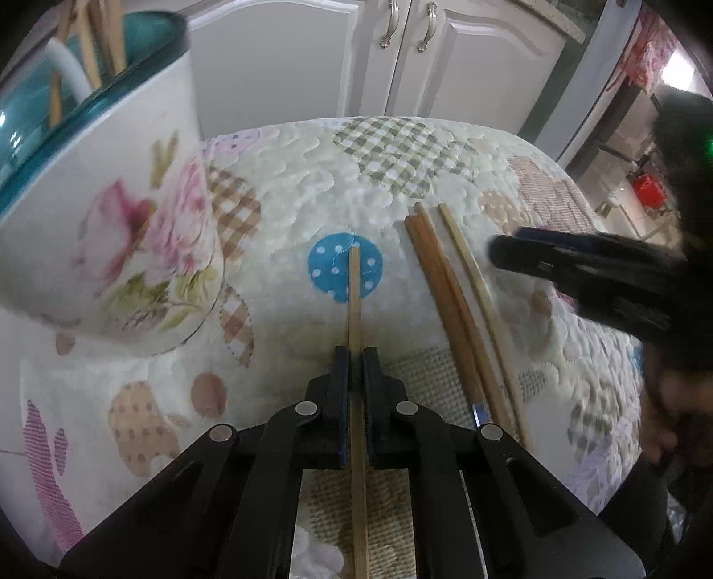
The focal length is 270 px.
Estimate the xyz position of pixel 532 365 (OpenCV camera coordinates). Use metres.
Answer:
(0.108, 0.045, 0.135)

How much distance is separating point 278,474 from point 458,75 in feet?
2.090

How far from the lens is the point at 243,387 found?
0.378 feet

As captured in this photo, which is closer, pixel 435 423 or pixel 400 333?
pixel 435 423

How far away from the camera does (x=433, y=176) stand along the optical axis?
0.636 ft

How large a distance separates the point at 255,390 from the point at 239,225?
0.318 ft

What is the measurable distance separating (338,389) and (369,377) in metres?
0.013

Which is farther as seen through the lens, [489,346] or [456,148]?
[456,148]

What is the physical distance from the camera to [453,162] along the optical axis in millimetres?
206

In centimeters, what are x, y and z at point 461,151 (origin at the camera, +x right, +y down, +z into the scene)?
(10.1, -13.0, 21.7)

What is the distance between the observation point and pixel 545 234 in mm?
142

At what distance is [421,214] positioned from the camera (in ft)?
0.556

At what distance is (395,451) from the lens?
6.8 centimetres

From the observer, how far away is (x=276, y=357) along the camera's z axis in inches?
4.87

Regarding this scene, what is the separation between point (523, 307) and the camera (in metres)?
0.153

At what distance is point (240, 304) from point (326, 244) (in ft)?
0.191

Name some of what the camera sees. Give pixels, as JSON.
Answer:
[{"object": "floral utensil holder", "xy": [112, 214]}]

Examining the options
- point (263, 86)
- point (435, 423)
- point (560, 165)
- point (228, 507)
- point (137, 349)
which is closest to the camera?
point (228, 507)
